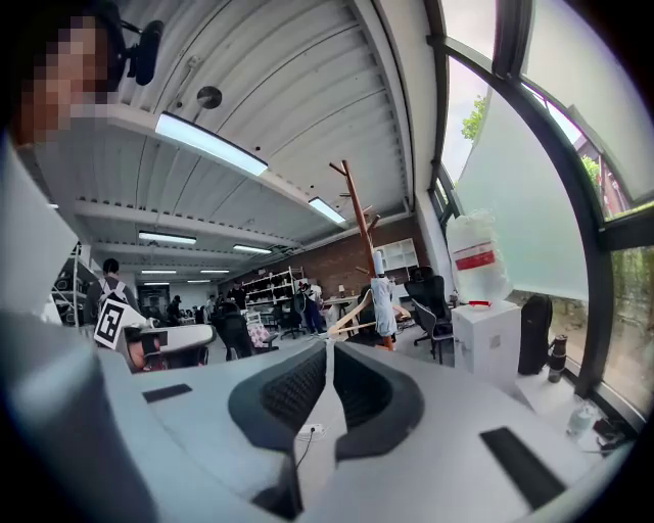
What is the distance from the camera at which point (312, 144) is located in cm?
168.1

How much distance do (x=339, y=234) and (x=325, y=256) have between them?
85.5cm

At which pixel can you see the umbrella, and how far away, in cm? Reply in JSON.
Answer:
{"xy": [382, 302], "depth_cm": 53.7}

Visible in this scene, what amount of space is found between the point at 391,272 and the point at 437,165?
8.787 ft

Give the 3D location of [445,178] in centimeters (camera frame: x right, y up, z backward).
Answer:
(160.2, 123.0, -170.6)

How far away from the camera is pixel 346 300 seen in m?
4.10

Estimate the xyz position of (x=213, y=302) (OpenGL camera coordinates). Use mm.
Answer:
(-4774, -1510, -5274)

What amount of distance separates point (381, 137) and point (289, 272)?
412.1 centimetres

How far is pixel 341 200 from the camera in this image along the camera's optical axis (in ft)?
10.72

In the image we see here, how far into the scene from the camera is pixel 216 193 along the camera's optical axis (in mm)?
2097

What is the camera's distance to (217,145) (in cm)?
103.0

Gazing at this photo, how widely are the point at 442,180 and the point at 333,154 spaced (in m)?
1.59

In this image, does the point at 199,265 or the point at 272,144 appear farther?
the point at 199,265

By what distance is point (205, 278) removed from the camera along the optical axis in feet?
16.47

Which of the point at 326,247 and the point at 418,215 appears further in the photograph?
the point at 326,247

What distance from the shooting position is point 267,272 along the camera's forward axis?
193.92 inches

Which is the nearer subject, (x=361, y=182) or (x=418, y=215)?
(x=361, y=182)

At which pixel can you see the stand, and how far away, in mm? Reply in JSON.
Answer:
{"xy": [359, 212], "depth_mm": 676}

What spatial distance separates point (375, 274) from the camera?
0.60 m
